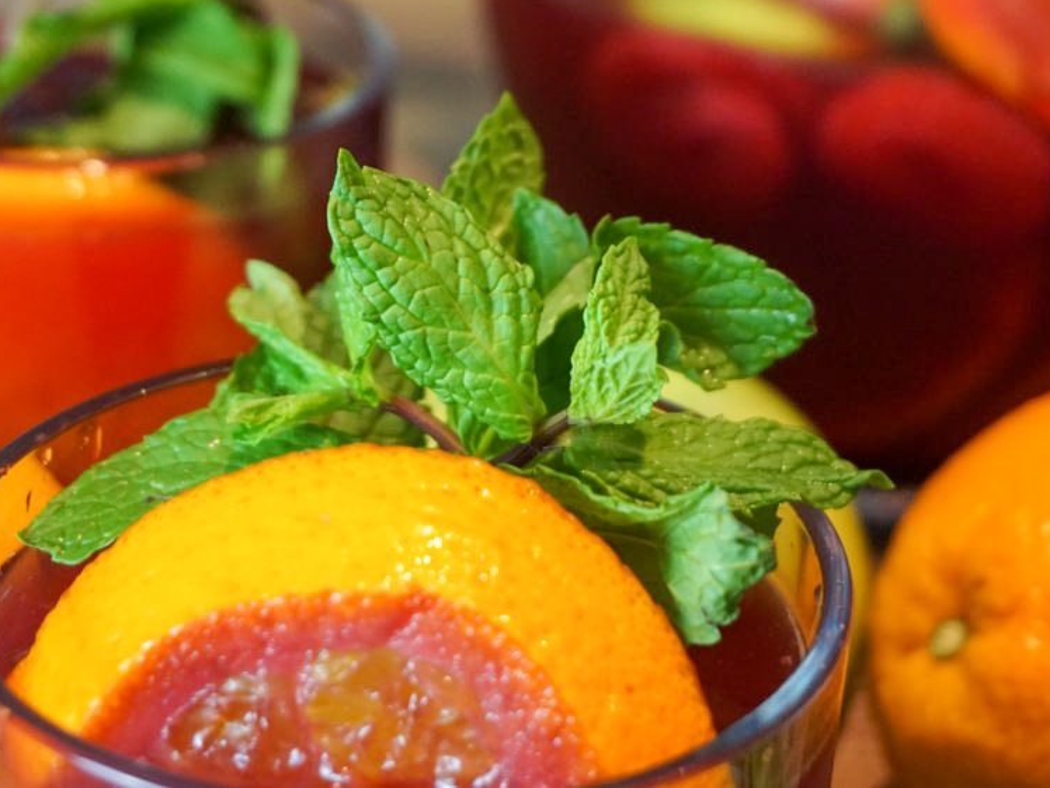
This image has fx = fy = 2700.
> which one closer to camera, the red fruit in pitcher located at <939, 156> or the mint sprig located at <511, 372>? Reply in plain English.
The mint sprig sits closer.
> Give an estimate of the distance between the red fruit in pitcher located at <939, 156> and the green apple slice located at <732, 14>. A rough figure will do. Reply in plain English.
About 4cm.
> So which is further, the green apple slice located at <732, 14> or the mint leaf located at <149, 482>? Reply in plain English.
The green apple slice is deeper.
